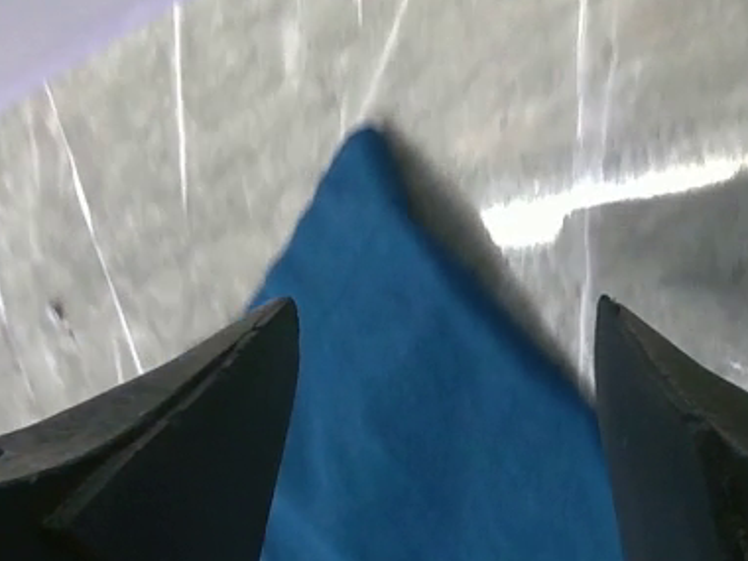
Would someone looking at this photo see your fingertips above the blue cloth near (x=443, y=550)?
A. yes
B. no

A

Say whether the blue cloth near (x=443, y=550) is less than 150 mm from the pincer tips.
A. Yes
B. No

A

